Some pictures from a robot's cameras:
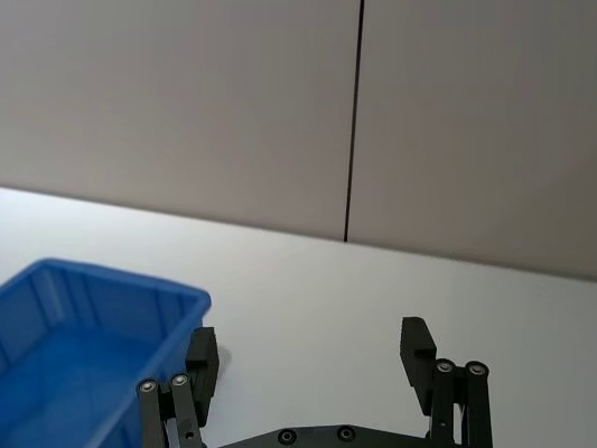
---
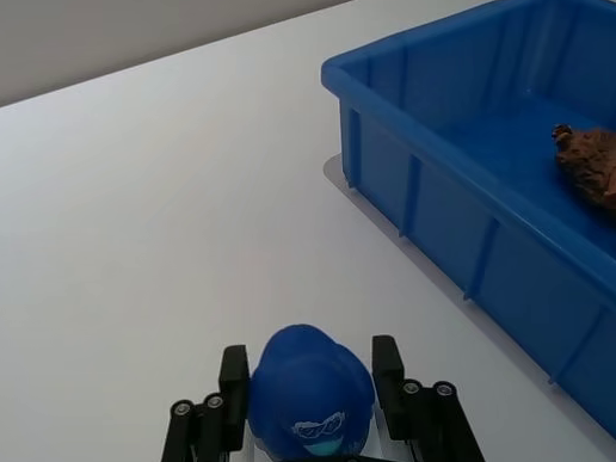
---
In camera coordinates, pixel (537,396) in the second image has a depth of 7.3 inches.
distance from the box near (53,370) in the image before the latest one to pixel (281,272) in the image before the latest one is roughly 9.7 inches
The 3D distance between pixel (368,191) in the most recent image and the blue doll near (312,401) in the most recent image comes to 5.2 inches.
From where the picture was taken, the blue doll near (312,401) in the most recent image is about 6.3 inches away.
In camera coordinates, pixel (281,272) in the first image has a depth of 20.3 inches.
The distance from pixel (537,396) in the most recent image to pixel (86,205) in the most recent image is 9.9 inches.
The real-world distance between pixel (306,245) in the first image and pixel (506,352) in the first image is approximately 10.1 inches.
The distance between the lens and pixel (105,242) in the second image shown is 10.1 inches.
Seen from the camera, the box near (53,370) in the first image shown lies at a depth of 14.9 inches.
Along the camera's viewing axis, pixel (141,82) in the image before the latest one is 21.8 inches out.
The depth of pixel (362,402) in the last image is 6.5 inches.
